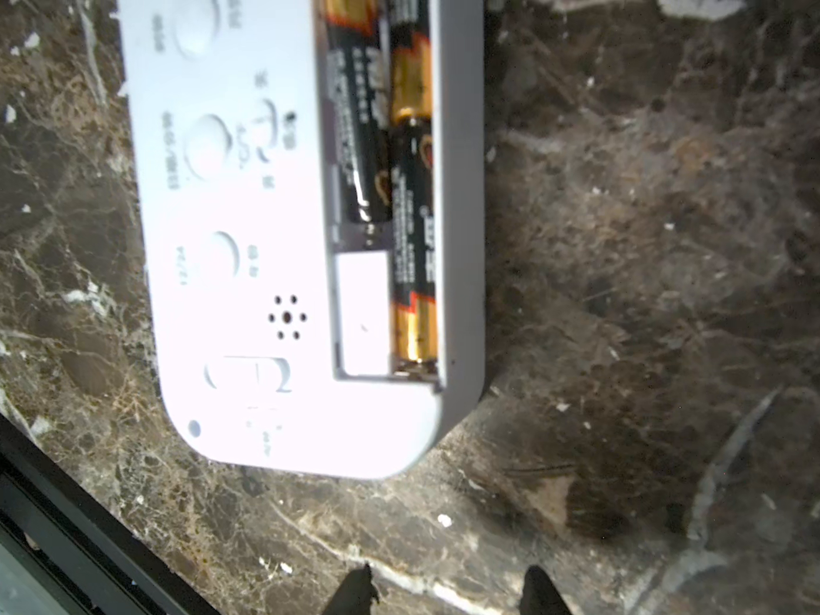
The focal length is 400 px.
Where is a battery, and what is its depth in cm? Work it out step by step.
Location: (357, 81)
Edges: (334, 112), (389, 109)
Size in pixels = sqrt((389 - 334)^2 + (112 - 109)^2) = 55 px
Actual size ≈ 1.1 cm
Depth = focal length * actual size / size in pixels = 400 * 1.1 / 55 = 8.0 cm
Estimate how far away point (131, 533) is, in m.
0.179
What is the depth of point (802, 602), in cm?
10.3
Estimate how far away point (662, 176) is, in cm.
10.1
